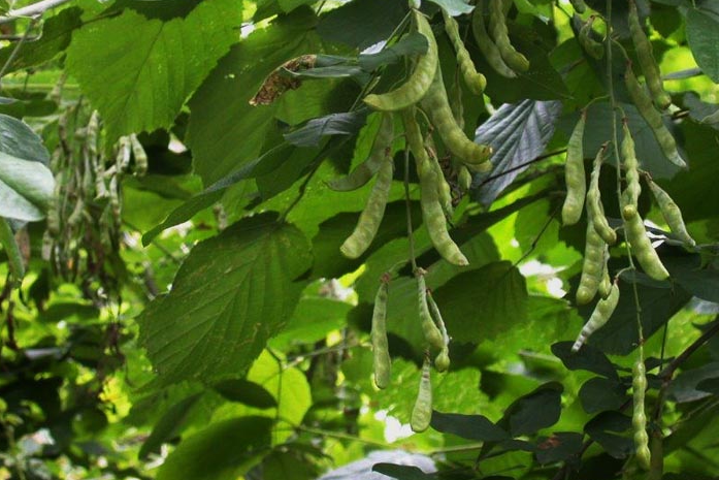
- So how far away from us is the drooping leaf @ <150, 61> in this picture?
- About 69.6cm
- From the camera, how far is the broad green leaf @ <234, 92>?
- About 67.9cm
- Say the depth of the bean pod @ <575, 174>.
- About 57.9cm
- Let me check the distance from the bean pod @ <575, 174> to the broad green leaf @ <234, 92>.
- About 17.4cm
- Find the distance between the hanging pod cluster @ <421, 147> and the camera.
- About 53.5cm
